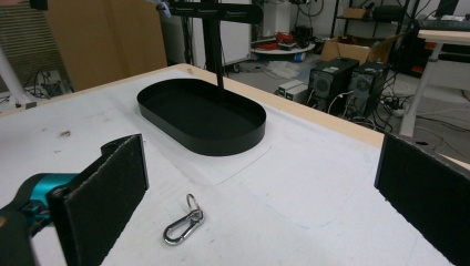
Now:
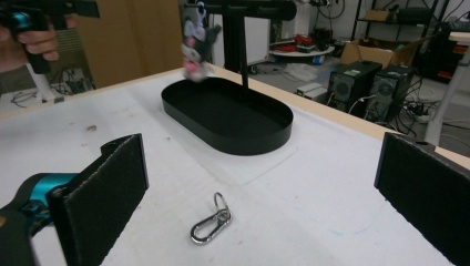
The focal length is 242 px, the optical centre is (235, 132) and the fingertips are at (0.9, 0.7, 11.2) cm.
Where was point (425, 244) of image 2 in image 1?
[385, 233]
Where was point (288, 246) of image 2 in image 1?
[258, 242]
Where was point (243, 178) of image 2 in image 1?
[216, 179]
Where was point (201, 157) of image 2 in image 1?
[176, 159]
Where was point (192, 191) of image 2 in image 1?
[166, 193]
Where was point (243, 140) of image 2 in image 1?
[218, 141]
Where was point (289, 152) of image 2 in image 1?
[263, 151]
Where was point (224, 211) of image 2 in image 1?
[196, 212]
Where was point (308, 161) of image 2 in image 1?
[280, 159]
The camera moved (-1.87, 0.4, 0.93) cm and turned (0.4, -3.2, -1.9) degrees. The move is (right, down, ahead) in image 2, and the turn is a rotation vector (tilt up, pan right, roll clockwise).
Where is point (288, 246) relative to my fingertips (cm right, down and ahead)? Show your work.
In image 1: (258, 242)
Lens distortion: small
Without the rotation = (258, 242) rotated by (-0.4, 3.2, 1.9) degrees = (268, 246)
Shift in x = 268 - 288 = -20 px
Pixels from centre = 268 - 235 = 33 px
Depth = (focal length * move right - pixels from centre * move ahead) / shift = (242 * (-1.87) - 33 * 0.93) / (-20) = (-452.54 - 30.69) / (-20) = -483.23 / (-20) = 24.2 cm
Right of the camera = (x - centre x) * depth / focal length = (288 - 235) * 24.2 / 242 = 5.3 cm
Down from the camera = (y - centre y) * depth / focal length = (246 - 132) * 24.2 / 242 = 11.4 cm
Offset = (right, down, depth) - fingertips = (5.3, 11.4, 24.2) - (0.9, 0.7, 11.2) = (4.4, 10.7, 13.0) cm
Between the fingers? no
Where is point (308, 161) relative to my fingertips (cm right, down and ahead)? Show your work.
In image 1: (280, 159)
Lens distortion: small
Without the rotation = (280, 159) rotated by (-0.4, 3.2, 1.9) degrees = (293, 163)
Shift in x = 293 - 308 = -15 px
Pixels from centre = 293 - 235 = 58 px
Depth = (focal length * move right - pixels from centre * move ahead) / shift = (242 * (-1.87) - 58 * 0.93) / (-15) = (-452.54 - 53.94) / (-15) = -506.48 / (-15) = 33.8 cm
Right of the camera = (x - centre x) * depth / focal length = (308 - 235) * 33.8 / 242 = 10.2 cm
Down from the camera = (y - centre y) * depth / focal length = (161 - 132) * 33.8 / 242 = 4.1 cm
Offset = (right, down, depth) - fingertips = (10.2, 4.1, 33.8) - (0.9, 0.7, 11.2) = (9.3, 3.4, 22.6) cm
Between the fingers? no
